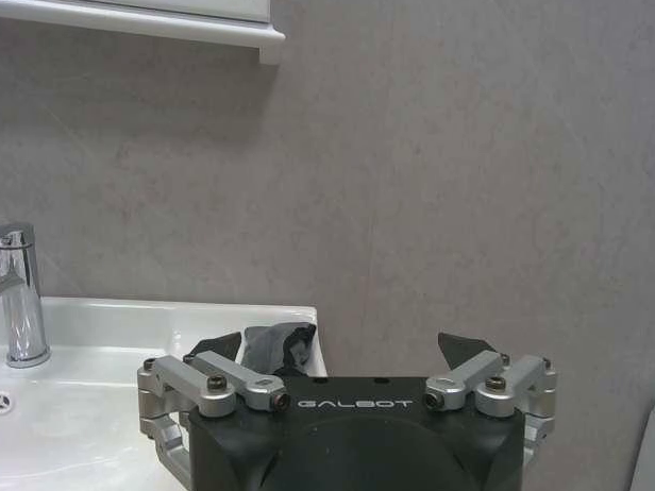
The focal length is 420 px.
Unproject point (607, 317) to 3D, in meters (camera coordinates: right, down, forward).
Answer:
(0.478, 0.123, 0.708)

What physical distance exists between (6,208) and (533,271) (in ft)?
2.621

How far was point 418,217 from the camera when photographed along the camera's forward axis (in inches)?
25.49

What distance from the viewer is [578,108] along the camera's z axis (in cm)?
62.8

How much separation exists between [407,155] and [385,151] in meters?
0.035

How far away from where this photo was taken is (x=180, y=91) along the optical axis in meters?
0.565

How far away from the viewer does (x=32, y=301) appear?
0.520 metres

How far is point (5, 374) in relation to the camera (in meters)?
0.509

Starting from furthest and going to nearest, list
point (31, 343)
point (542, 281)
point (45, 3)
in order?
point (542, 281)
point (31, 343)
point (45, 3)

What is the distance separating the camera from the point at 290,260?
64.5cm

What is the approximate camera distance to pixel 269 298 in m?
0.653

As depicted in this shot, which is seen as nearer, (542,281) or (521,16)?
(521,16)

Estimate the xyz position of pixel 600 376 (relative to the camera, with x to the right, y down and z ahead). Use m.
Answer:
(0.482, 0.233, 0.733)

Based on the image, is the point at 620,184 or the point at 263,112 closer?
the point at 263,112

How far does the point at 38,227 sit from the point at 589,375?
3.030 feet

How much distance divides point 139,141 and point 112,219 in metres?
0.119

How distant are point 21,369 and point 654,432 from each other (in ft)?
3.324

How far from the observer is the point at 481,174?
2.091 ft

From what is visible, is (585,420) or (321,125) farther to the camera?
(585,420)

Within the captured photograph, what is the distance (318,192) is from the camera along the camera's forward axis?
626 mm

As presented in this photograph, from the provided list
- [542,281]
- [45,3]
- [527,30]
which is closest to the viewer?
[45,3]

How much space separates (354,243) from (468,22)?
0.358m

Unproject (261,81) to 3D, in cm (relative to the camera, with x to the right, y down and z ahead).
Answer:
(-9.4, -23.1, 57.8)
